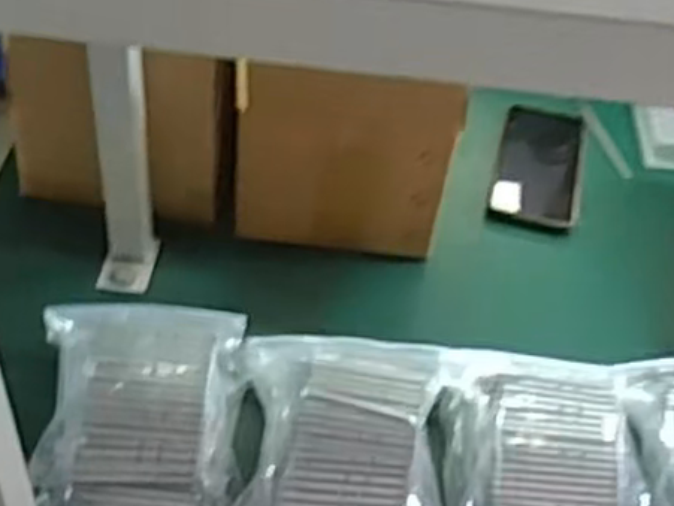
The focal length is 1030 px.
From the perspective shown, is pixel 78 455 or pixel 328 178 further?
pixel 328 178

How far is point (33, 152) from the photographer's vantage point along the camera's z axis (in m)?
0.835

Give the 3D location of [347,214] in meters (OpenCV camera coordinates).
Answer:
(0.008, -0.031, 0.830)

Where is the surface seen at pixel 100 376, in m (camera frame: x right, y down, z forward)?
(-0.158, 0.083, 0.680)

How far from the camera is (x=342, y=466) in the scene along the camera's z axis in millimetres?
669

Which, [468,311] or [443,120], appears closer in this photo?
[443,120]

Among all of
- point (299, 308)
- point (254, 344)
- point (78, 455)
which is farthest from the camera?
point (299, 308)

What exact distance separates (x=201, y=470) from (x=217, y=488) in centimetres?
2.0

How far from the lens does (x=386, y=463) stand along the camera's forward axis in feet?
2.207

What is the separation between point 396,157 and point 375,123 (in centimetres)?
3.4

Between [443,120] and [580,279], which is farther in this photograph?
[580,279]

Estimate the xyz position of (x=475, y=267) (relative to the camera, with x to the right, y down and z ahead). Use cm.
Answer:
(12.0, 1.3, 89.8)

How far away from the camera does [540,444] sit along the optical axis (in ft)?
2.274

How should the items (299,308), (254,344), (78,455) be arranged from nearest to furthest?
(78,455)
(254,344)
(299,308)

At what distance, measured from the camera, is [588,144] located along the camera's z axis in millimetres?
1001

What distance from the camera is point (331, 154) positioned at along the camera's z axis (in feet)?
2.597

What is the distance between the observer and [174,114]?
821 millimetres

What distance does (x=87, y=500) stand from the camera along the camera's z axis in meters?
0.677

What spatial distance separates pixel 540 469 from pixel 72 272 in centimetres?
43.6

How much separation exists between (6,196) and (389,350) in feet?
1.203

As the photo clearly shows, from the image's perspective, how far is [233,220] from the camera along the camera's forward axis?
0.862 metres

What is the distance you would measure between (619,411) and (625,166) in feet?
1.045

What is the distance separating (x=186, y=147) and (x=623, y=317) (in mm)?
395
